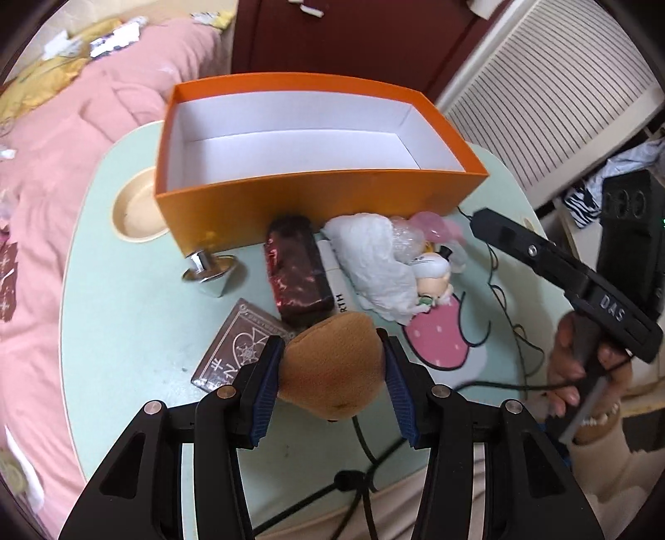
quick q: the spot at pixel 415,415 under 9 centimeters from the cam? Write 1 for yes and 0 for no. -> 1
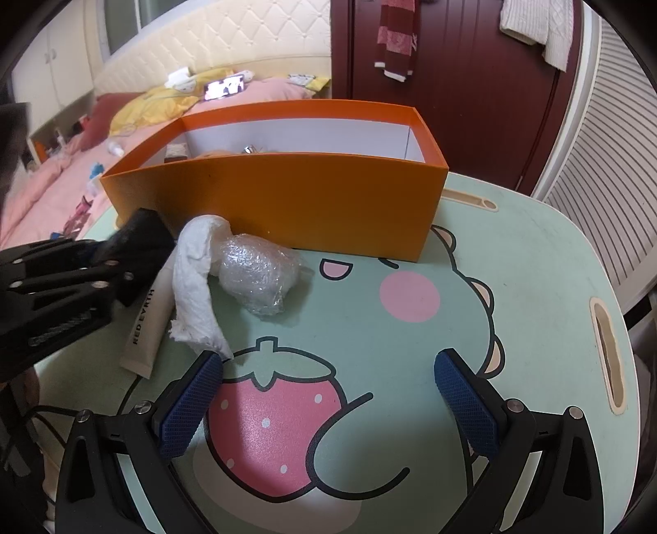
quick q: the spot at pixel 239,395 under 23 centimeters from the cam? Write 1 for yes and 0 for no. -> 1
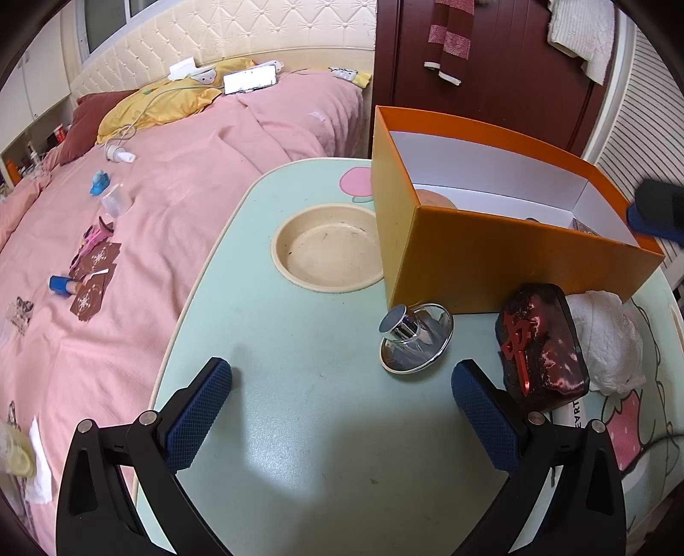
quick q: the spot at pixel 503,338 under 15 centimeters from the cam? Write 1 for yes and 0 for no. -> 1
